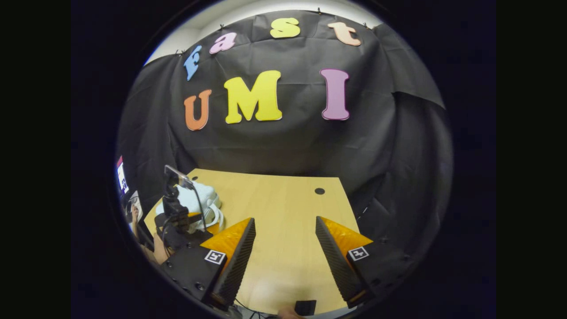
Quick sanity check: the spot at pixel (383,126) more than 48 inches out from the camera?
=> no
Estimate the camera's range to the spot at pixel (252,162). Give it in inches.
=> Depth: 32.5 inches.
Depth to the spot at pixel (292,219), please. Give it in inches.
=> Close to 19.9 inches.
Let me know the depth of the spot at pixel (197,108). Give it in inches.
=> The camera is 29.2 inches from the spot at pixel (197,108).
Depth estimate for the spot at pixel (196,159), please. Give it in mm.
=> 898 millimeters, roughly.
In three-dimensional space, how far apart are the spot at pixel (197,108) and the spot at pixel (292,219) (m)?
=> Somewhere around 0.940 meters.
